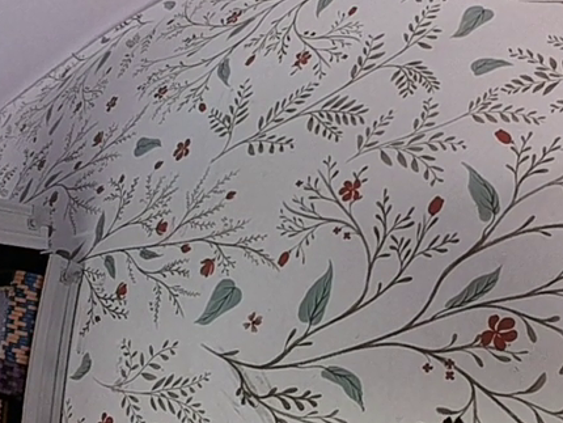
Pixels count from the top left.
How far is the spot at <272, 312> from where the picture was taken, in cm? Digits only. 23.0
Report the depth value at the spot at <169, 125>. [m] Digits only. 0.341
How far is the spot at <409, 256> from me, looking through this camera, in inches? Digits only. 8.1
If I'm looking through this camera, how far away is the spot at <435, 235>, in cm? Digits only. 20.2
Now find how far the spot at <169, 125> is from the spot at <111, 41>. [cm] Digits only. 22.0
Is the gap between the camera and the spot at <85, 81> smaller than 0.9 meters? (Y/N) Y
